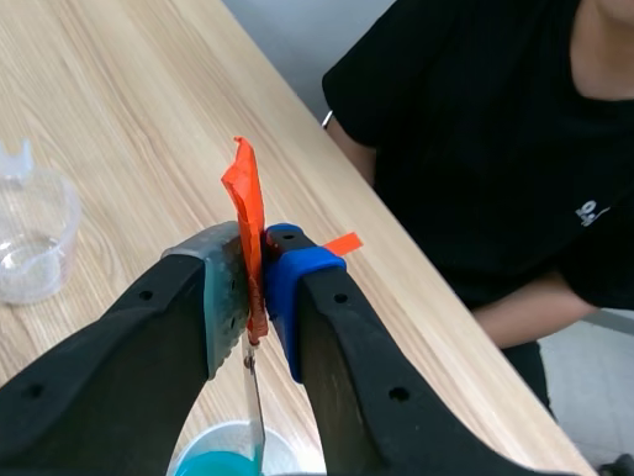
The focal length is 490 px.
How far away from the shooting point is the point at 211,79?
24.28 inches

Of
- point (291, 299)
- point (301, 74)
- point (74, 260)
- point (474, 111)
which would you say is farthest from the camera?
point (301, 74)

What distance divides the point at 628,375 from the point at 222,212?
159.8cm

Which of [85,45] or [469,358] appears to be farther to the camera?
[85,45]

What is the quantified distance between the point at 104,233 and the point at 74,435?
17.01 inches

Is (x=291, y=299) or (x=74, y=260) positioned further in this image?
(x=74, y=260)

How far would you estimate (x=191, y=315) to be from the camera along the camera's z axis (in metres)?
0.096

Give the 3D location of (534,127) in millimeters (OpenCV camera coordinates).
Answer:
(230, -117, 511)

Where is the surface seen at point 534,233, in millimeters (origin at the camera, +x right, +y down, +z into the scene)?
(265, -5, 593)

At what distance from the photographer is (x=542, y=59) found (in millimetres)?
479

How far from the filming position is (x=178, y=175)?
522 mm

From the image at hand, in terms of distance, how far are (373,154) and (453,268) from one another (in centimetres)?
19.6

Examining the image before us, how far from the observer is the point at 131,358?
2.96 inches

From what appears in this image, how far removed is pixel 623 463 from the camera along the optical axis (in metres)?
1.226

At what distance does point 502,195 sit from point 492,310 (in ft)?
0.708

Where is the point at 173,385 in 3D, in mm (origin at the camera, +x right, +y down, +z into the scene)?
(-28, 28, 92)

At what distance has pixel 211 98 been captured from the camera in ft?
1.965

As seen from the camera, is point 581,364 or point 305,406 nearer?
point 305,406

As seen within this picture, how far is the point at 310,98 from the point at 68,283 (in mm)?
726

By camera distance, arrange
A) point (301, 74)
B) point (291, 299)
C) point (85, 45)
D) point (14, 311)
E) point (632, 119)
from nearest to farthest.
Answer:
1. point (291, 299)
2. point (14, 311)
3. point (632, 119)
4. point (85, 45)
5. point (301, 74)

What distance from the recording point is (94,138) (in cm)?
51.1

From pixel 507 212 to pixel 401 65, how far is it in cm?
21.7

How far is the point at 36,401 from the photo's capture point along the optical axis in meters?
0.061
